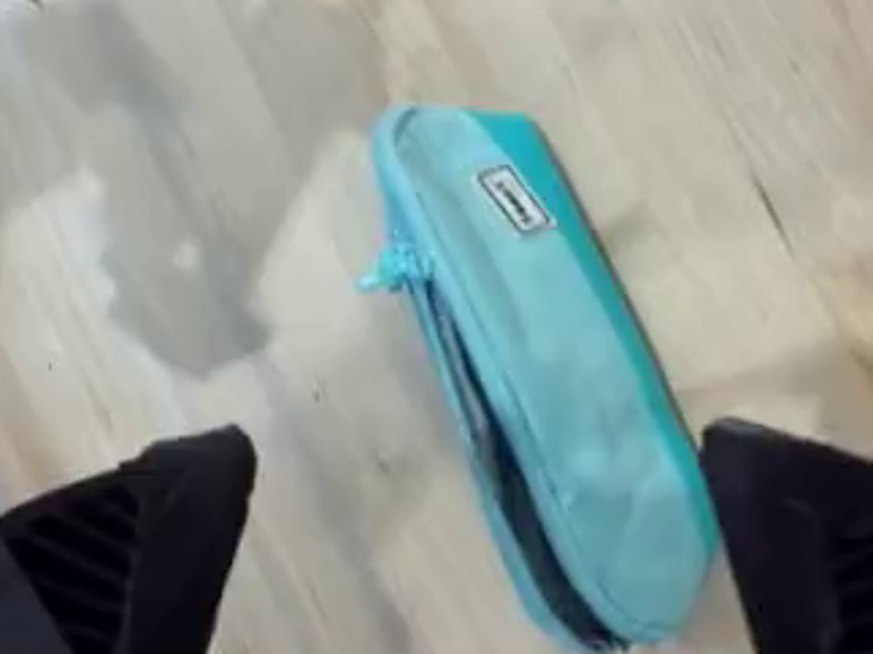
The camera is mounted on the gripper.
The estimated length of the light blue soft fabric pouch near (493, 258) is 23.2 centimeters.
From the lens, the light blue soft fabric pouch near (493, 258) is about 37.4 centimeters away.
